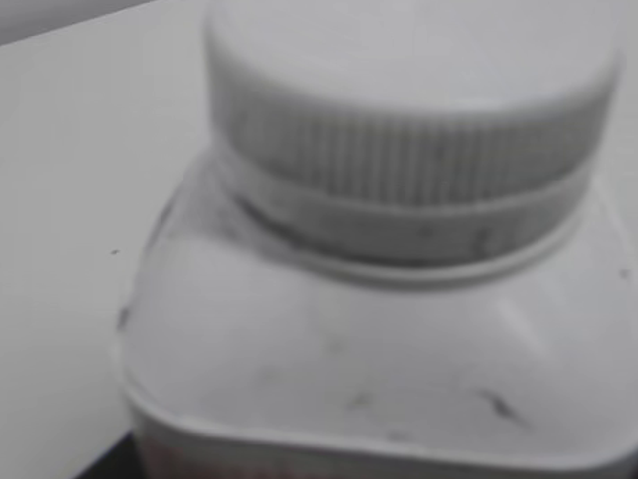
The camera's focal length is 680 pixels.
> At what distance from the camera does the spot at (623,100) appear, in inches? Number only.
12.3
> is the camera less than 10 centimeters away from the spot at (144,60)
nope
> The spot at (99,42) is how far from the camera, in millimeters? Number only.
343
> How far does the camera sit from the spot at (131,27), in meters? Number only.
0.358
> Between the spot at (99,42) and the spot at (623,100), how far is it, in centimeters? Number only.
25.4
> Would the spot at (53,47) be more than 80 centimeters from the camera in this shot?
nope
